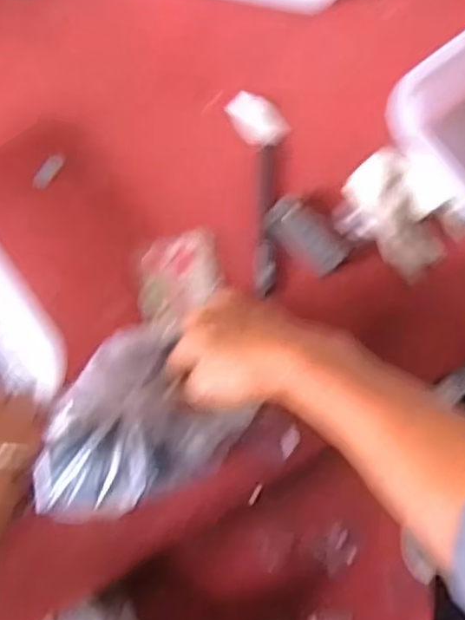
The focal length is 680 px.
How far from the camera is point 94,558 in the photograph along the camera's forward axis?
633 mm

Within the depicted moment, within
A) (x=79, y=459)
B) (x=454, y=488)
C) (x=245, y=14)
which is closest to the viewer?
(x=454, y=488)

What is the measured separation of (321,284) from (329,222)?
0.192ft

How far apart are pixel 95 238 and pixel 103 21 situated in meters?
0.230

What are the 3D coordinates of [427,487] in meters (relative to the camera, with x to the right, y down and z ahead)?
(0.092, 0.083, 0.320)

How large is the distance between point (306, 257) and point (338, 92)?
6.86 inches

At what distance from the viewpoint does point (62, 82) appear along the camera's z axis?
657 mm

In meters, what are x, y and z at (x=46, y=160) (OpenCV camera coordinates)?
(-0.171, -0.140, 0.639)

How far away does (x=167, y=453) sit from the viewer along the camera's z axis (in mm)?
523

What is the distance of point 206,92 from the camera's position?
65.4 centimetres

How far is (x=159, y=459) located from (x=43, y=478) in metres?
0.084

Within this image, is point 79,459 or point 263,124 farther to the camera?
point 263,124

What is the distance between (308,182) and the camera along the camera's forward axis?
0.614m

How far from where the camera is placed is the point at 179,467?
20.85 inches

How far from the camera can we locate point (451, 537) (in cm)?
30.5

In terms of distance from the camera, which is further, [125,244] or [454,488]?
[125,244]

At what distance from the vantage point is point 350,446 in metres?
0.365

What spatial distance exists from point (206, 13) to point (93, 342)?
34.8 cm

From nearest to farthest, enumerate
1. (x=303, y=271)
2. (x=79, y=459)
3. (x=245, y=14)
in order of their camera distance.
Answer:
(x=79, y=459), (x=303, y=271), (x=245, y=14)

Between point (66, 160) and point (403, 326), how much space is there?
348 mm

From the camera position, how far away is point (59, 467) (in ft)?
1.711

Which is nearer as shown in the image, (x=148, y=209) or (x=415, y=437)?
(x=415, y=437)

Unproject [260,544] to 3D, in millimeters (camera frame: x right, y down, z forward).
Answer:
(31, 236, 718)
